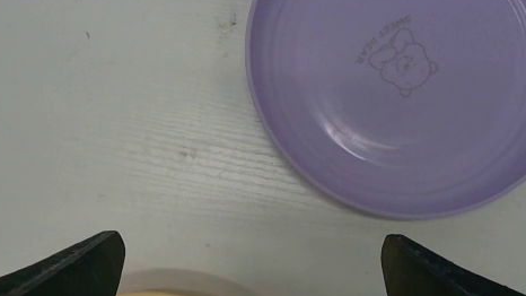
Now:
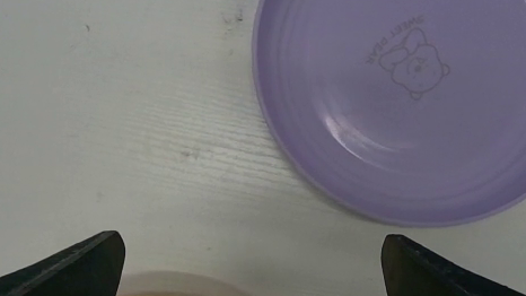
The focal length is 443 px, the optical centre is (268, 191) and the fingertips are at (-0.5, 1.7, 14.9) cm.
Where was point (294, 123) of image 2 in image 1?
[288, 123]
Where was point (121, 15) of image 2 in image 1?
[119, 21]
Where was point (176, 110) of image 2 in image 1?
[174, 111]
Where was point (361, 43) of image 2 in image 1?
[351, 44]
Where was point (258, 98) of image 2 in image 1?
[253, 98]
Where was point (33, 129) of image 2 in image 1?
[33, 132]
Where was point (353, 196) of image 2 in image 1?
[348, 191]
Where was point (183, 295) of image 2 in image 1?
[184, 291]
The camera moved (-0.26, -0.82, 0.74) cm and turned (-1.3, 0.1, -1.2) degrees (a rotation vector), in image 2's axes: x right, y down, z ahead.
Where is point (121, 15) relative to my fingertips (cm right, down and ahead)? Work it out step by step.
Match in image 1: (119, 21)
Lens distortion: small
With the camera's turn undone = (119, 21) rotated by (1.3, -0.1, 1.2) degrees = (121, 6)
Parallax in y = 6 − 15 = -9 px, too small to triangulate
Estimated depth ≈ 27.3 cm
Right of the camera ≈ -9.2 cm
Down from the camera ≈ -11.0 cm
From the fingertips = (right, down, depth) − fingertips = (-9.2, -11.0, 27.3) − (-0.5, 1.7, 14.9) = (-8.7, -12.7, 12.4) cm
Is that point where the fingertips would close? no
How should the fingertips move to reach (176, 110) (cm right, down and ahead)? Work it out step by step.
Match in image 1: (174, 111)
Lens distortion: small
With the camera's turn undone = (174, 111) rotated by (1.3, -0.1, 1.2) degrees = (175, 99)
Parallax in y = 99 − 110 = -11 px
Pixels from centre = 99 − 191 = -92 px
Depth = (focal length × move down − pixels from centre × move ahead) / parallax = (443 × (-0.82) − (-92) × 0.74) / (-11) = (-363.26 − (-68.08)) / (-11) = -295.18 / (-11) = 26.8 cm
Right of the camera = (x − centre x) × depth / focal length = (176 − 268) × 26.8 / 443 = -5.6 cm
Down from the camera = (y − centre y) × depth / focal length = (110 − 191) × 26.8 / 443 = -4.9 cm
From the fingertips = (right, down, depth) − fingertips = (-5.6, -4.9, 26.8) − (-0.5, 1.7, 14.9) = (-5.1, -6.6, 11.9) cm
Is that point where the fingertips would close? no
